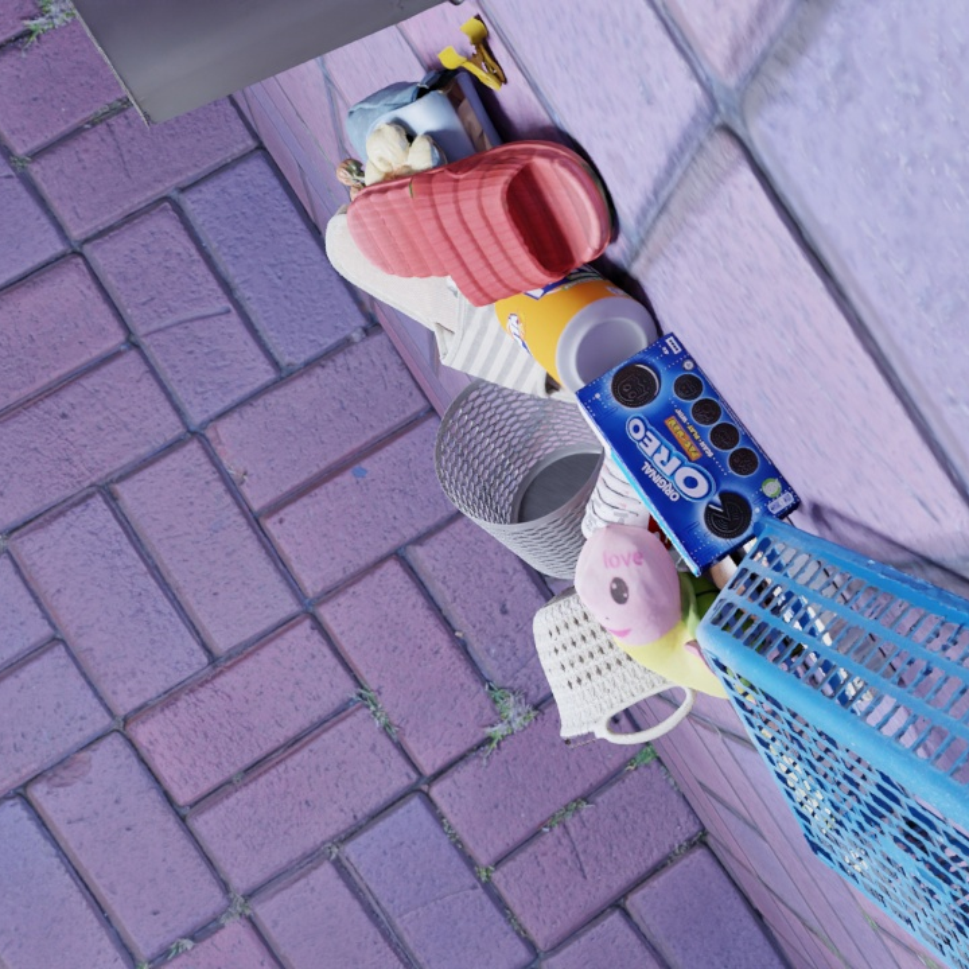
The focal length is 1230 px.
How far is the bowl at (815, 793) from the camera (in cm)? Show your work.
Opposite edges: (731, 698), (907, 830)
True span parallel to the image plane ≈ 19.1 cm
Span in pixels = √((907 − 731)² + (830 − 698)²) = 220 px
Distance = focal length × true span ÷ span in pixels = 1230 × 19.1 ÷ 220 = 106.8 cm
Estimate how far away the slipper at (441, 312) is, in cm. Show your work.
Opposite edges: (323, 237), (556, 391)
True span parallel to the image plane ≈ 23.2 cm
Span in pixels = √((556 − 323)² + (391 − 237)²) = 279 px
Distance = focal length × true span ÷ span in pixels = 1230 × 23.2 ÷ 279 = 102.3 cm
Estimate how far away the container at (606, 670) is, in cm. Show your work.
Opposite edges: (537, 611), (676, 727)
True span parallel to the image plane ≈ 17.4 cm
Span in pixels = √((676 − 537)² + (727 − 611)²) = 181 px
Distance = focal length × true span ÷ span in pixels = 1230 × 17.4 ÷ 181 = 118.2 cm
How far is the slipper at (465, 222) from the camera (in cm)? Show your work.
Opposite edges: (369, 261), (604, 190)
True span parallel to the image plane ≈ 17.1 cm
Span in pixels = √((604 − 369)² + (261 − 190)²) = 245 px
Distance = focal length × true span ÷ span in pixels = 1230 × 17.1 ÷ 245 = 85.8 cm
